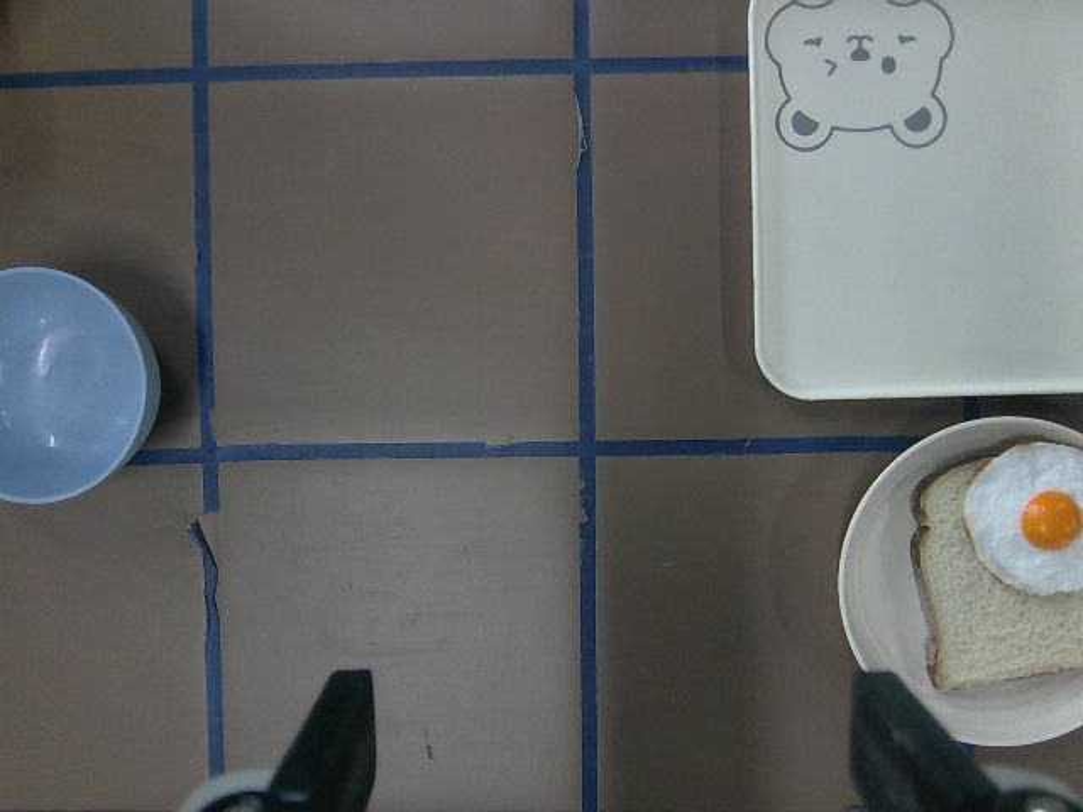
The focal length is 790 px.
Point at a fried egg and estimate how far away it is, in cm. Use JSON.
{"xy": [1024, 499], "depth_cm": 44.6}
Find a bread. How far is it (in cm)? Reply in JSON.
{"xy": [994, 633], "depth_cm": 46.0}
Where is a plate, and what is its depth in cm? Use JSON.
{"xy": [1021, 711], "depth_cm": 47.3}
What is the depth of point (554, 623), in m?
0.502
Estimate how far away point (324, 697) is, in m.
0.129
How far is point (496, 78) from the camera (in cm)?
47.7
